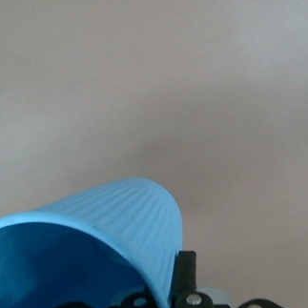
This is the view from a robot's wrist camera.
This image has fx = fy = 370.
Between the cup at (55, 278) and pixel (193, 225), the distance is 280mm.
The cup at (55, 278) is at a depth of 192mm.
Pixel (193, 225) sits 454mm from the camera.
